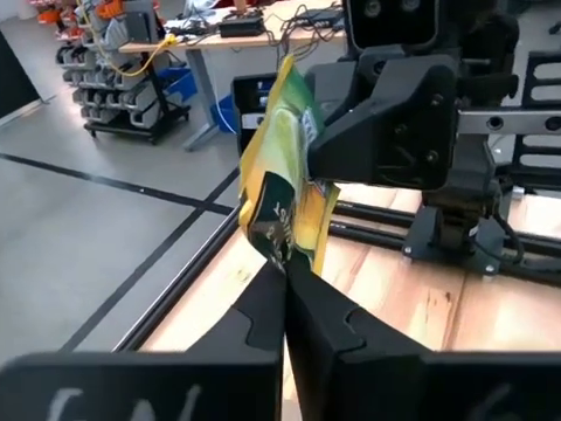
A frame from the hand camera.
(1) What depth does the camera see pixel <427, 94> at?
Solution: 16.5 cm
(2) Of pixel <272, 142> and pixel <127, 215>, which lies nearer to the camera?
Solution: pixel <272, 142>
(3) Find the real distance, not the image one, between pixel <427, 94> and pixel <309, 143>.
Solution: 6.7 cm
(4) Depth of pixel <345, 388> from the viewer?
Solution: 5.7 cm
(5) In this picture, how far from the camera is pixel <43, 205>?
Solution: 257.7 cm
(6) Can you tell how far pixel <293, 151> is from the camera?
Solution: 11.1 cm
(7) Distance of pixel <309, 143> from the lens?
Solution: 13.1 cm
